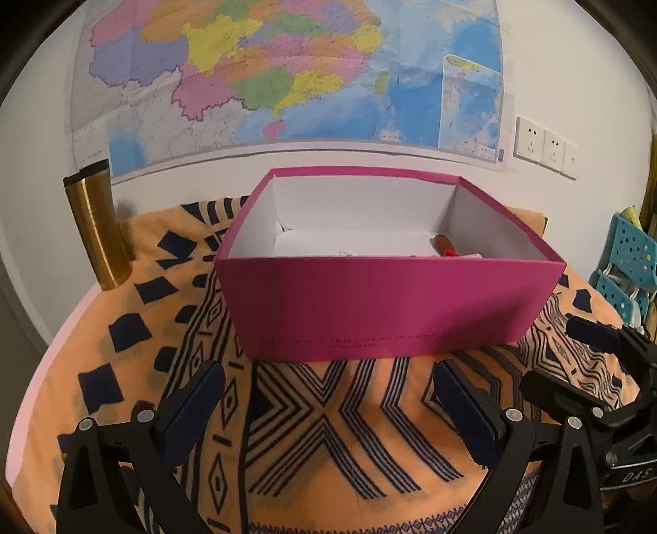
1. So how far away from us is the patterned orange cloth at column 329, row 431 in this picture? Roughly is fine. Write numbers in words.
sixteen centimetres
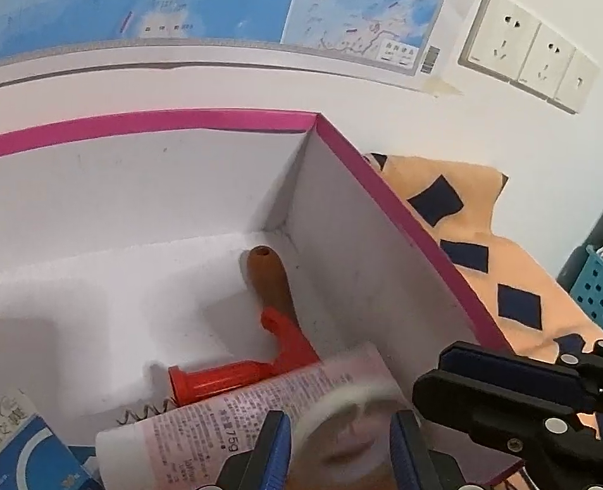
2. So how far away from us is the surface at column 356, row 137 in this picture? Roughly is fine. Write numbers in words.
thirty-five centimetres
